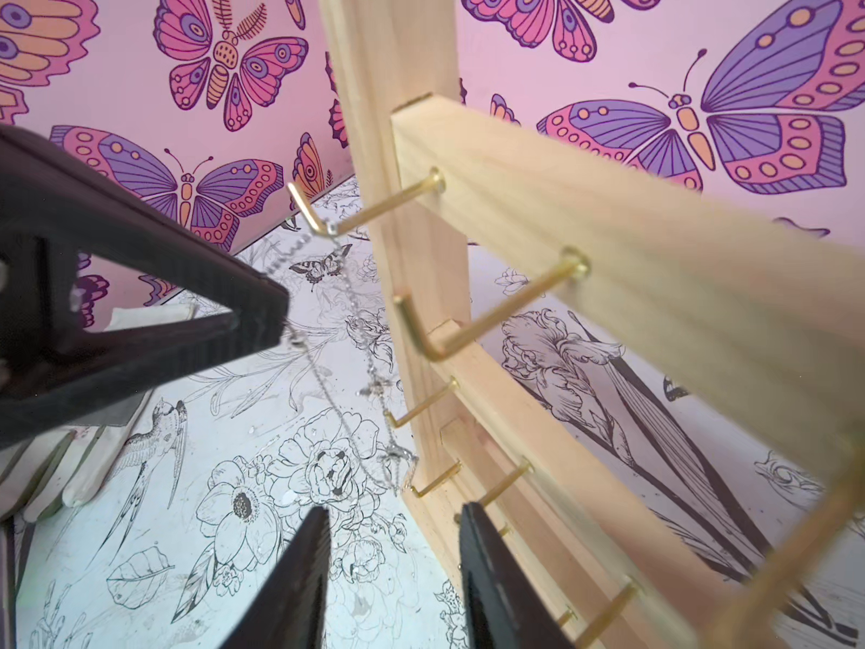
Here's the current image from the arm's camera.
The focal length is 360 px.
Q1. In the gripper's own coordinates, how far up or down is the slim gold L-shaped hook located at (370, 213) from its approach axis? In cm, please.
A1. Up: 6.6cm

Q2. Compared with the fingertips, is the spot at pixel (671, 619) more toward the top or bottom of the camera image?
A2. Bottom

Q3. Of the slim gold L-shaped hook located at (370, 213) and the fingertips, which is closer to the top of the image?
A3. The slim gold L-shaped hook located at (370, 213)

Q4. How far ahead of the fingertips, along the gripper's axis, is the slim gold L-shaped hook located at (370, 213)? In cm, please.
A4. Roughly 4.4cm

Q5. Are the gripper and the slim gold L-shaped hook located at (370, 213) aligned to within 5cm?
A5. No

